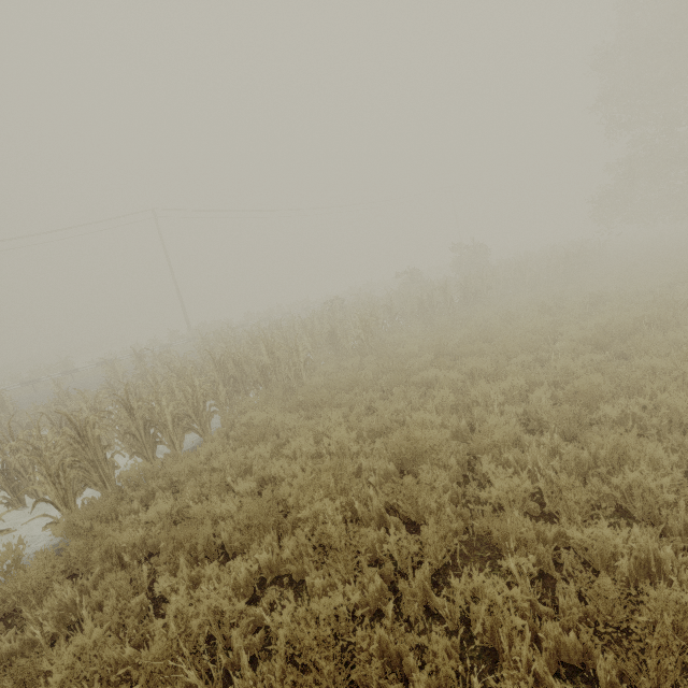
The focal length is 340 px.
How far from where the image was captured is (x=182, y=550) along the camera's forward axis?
4.39 m

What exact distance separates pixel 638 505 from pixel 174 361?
15780 mm

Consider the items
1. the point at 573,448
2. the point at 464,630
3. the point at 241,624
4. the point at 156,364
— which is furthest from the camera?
the point at 156,364

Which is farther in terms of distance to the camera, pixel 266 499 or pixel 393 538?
pixel 266 499

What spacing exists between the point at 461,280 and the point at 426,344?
8.49 metres

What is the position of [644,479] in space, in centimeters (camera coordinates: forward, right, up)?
(356, 311, -141)

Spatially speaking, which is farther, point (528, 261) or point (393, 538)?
point (528, 261)

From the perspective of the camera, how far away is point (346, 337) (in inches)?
488

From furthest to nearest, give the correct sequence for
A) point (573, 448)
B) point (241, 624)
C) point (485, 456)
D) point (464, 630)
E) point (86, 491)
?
1. point (86, 491)
2. point (485, 456)
3. point (573, 448)
4. point (241, 624)
5. point (464, 630)

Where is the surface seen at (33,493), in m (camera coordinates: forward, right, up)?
(7.45, -6.72, -3.25)

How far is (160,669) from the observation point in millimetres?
2816

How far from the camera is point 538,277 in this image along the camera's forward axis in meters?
18.0

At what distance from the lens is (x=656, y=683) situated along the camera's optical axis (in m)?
2.20

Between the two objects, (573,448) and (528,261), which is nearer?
(573,448)

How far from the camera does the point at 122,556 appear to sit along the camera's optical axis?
15.3 ft

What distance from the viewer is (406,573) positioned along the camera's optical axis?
364 cm

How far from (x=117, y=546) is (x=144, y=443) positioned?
3.39 metres

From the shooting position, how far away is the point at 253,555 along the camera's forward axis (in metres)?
4.00

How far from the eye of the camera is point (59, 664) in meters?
2.88

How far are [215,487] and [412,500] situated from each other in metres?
3.40

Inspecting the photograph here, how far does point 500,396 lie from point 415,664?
4629 millimetres
